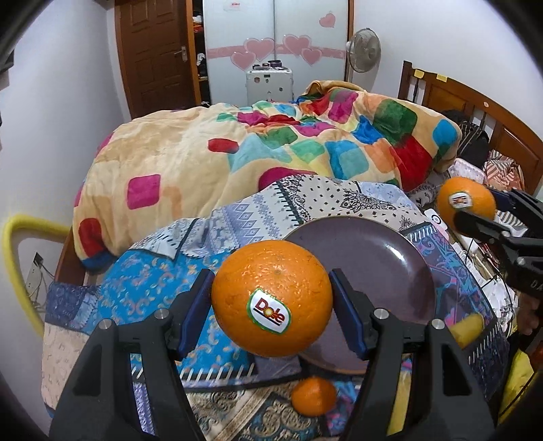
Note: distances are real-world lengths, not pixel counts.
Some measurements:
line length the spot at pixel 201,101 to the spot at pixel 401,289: 1.978 meters
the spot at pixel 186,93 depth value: 1.910 meters
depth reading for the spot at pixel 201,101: 1.601 meters
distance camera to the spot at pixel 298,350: 0.085 meters
